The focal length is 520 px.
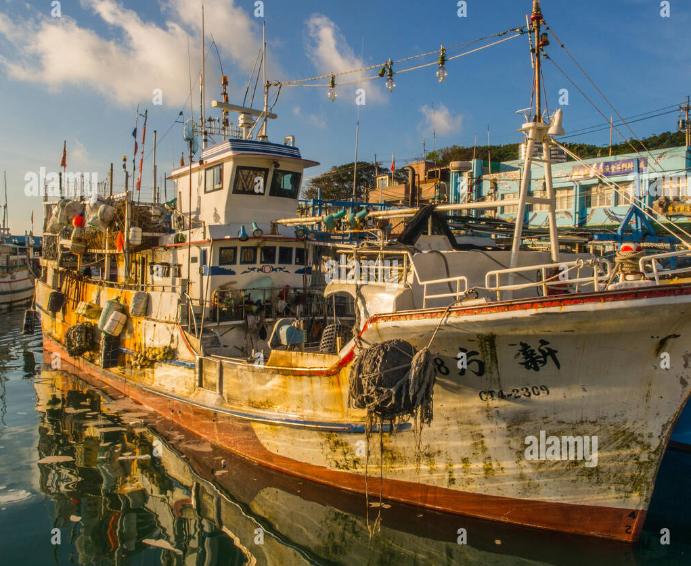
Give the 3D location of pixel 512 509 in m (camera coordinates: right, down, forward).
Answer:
(2.47, 3.36, 7.43)

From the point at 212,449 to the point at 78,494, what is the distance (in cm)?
268

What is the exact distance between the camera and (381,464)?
808 cm

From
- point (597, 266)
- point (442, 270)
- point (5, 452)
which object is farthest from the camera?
point (5, 452)

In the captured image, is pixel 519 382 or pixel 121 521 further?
pixel 121 521

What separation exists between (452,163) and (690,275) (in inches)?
602

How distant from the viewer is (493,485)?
743 centimetres

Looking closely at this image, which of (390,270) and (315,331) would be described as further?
(315,331)

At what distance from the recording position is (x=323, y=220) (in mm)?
11018

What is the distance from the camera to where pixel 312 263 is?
14181 millimetres

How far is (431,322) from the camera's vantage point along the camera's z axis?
6.87 metres

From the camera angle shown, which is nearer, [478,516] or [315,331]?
[478,516]

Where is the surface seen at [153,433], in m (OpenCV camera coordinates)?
(-4.52, 3.57, 12.18)

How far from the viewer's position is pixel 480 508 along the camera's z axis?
25.0 ft

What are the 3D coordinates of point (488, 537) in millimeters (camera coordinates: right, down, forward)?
(2091, 3721, 7317)

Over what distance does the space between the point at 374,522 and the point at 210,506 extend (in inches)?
112

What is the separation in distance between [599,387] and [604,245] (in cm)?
1798

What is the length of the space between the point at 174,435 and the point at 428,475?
658cm

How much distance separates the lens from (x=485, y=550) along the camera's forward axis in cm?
707

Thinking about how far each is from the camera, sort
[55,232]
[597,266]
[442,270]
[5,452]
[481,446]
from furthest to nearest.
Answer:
[55,232]
[5,452]
[442,270]
[481,446]
[597,266]

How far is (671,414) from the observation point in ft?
21.4

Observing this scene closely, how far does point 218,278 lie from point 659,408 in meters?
9.72

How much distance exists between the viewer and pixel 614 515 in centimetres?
698
